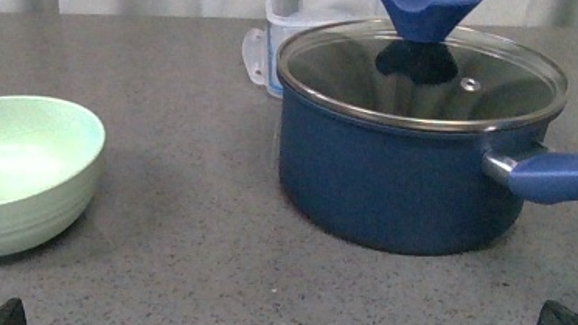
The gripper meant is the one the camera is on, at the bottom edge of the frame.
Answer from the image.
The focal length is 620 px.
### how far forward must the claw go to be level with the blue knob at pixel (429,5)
Roughly 10.4 in ahead of the tips.

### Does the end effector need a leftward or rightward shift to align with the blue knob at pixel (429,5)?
I'm going with right.

